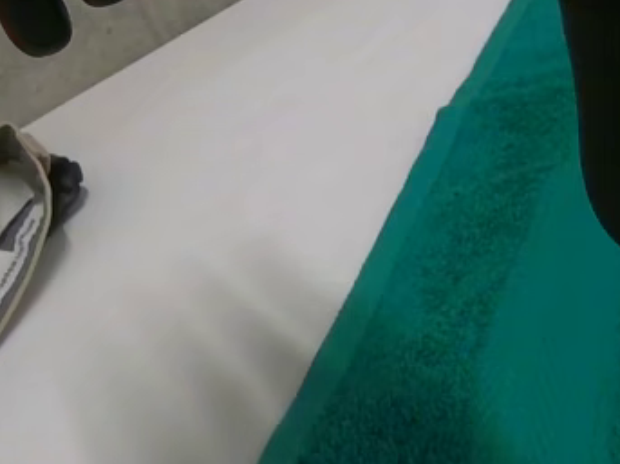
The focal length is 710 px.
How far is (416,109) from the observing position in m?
0.36

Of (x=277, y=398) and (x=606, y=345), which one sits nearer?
(x=606, y=345)

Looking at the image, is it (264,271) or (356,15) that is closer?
(264,271)

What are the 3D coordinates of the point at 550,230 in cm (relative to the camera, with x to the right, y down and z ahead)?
(8.4, -0.1, 25.1)

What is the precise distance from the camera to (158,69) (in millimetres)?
626

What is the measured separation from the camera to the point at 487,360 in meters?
0.22

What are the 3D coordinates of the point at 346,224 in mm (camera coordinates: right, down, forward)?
(15, -3, 308)

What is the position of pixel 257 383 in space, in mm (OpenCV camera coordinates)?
(-19, 53, 255)

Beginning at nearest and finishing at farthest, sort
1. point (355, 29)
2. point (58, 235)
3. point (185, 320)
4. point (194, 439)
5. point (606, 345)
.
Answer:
point (606, 345), point (194, 439), point (185, 320), point (58, 235), point (355, 29)

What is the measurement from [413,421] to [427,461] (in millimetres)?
15

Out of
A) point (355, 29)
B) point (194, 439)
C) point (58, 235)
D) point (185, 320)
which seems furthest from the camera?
point (355, 29)

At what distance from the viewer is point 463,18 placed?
43.0 cm

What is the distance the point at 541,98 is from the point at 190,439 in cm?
20.8

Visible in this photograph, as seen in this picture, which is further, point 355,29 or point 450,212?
point 355,29

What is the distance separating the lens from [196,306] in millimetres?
303

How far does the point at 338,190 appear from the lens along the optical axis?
1.083 feet

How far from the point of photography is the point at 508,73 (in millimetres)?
348

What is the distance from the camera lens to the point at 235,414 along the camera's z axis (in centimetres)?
24.7

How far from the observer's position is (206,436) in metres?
0.24

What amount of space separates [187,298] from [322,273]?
0.208 feet

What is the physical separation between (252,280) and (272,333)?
3.7cm

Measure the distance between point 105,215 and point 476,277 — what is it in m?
0.24

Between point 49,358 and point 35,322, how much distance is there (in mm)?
34
